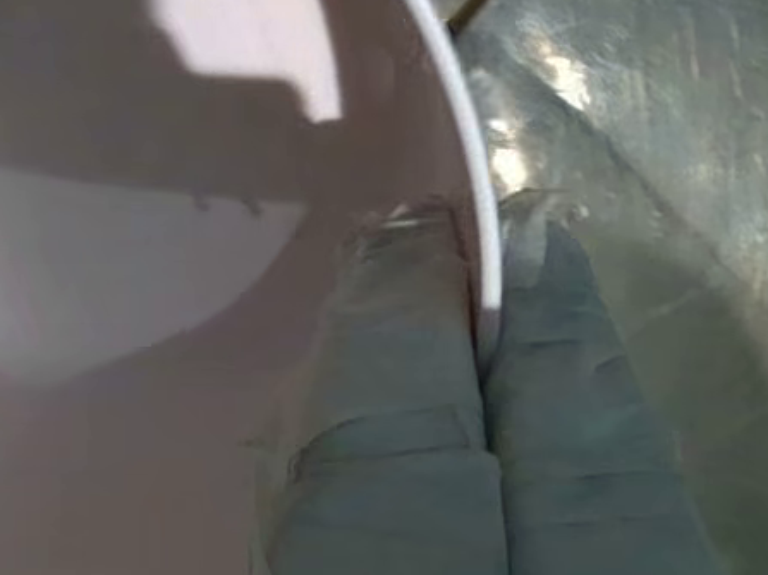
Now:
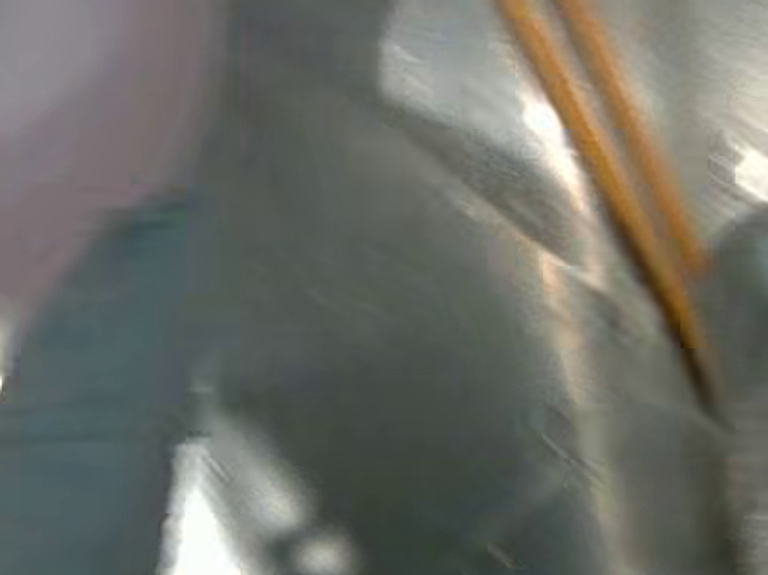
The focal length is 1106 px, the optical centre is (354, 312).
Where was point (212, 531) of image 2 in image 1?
out of view
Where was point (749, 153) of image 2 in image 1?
out of view
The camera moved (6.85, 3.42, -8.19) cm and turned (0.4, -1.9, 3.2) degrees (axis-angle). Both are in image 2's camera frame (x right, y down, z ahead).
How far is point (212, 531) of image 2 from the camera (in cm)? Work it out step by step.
In image 1: out of view, so can't triangulate
Depth by eye ≈ 31.2 cm
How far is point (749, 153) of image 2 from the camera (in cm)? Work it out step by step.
In image 1: out of view, so can't triangulate
Depth by eye ≈ 32.8 cm
